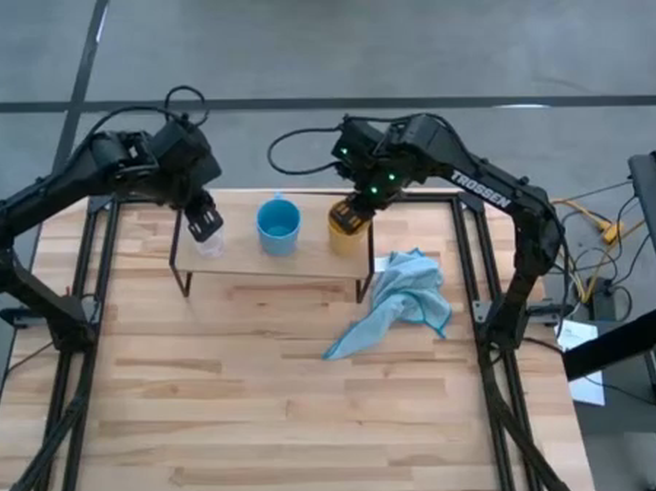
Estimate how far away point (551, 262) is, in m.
0.690
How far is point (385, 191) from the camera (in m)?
0.769
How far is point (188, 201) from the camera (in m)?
0.766
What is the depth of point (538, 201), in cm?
64.7
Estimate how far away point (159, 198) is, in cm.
72.1
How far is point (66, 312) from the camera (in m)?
0.886
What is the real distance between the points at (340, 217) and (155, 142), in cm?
32.9
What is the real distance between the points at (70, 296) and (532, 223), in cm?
81.8
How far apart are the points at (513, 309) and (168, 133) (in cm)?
68.9
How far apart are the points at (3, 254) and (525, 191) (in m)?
0.740
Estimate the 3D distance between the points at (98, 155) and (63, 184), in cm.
6.3
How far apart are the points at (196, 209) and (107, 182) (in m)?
0.175
